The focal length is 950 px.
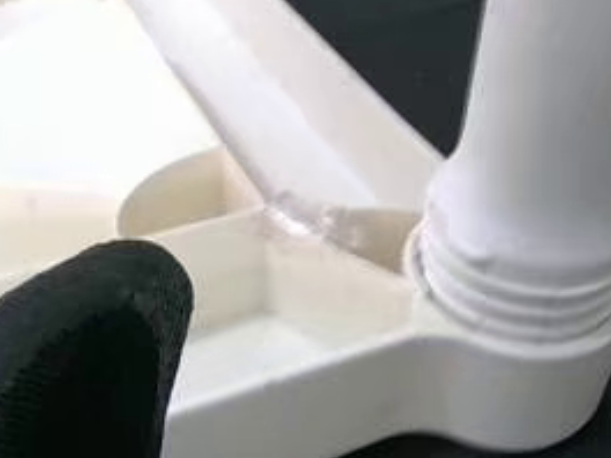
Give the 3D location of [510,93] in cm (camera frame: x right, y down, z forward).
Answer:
(4.3, -2.8, 19.4)

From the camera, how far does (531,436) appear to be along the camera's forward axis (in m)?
0.228

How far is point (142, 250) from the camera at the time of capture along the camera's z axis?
0.316 ft

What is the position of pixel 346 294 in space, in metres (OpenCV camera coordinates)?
(0.011, 0.017, 0.241)

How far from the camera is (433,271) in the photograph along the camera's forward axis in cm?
22.0

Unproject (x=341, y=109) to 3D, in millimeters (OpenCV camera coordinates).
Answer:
(12, -40, 318)

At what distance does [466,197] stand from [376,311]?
4.1cm

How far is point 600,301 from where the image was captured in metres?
0.212

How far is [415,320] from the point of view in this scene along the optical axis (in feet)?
0.722

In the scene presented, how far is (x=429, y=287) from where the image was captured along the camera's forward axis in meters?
0.222

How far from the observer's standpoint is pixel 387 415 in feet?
0.738

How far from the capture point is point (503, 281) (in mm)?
205

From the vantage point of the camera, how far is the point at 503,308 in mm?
208

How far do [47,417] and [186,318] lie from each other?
30 millimetres
